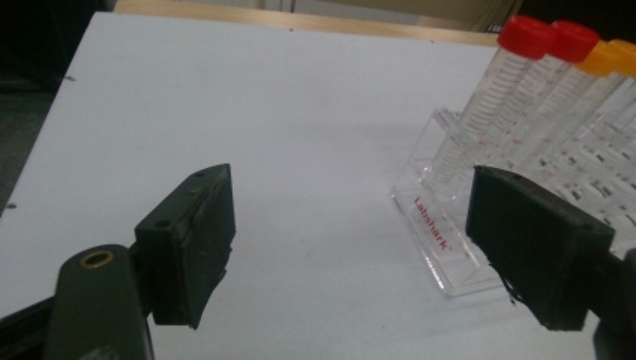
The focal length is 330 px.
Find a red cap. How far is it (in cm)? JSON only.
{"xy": [527, 36], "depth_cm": 13.6}
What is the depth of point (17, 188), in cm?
18.1
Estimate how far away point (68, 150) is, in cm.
20.4
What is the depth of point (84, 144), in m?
0.21
